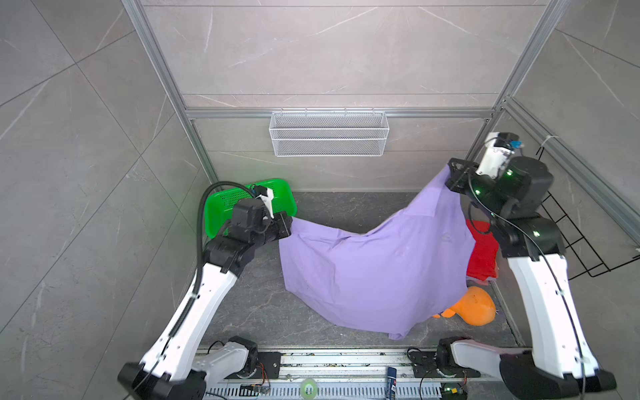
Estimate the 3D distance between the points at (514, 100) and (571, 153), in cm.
31.0
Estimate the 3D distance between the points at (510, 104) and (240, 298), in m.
1.188
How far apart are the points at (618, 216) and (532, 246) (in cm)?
35.0
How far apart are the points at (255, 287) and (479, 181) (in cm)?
79.6
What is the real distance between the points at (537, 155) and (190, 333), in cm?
101.2
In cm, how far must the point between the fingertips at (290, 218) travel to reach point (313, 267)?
16.7
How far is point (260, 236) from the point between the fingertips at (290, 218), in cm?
17.1
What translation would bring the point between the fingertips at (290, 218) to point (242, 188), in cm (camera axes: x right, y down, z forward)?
-9.4, -7.4, -14.1
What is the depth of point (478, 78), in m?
0.854
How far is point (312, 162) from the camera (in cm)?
113.7
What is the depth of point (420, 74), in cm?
84.2
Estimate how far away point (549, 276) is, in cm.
38.6
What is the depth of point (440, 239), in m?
0.692
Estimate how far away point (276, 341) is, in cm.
80.0
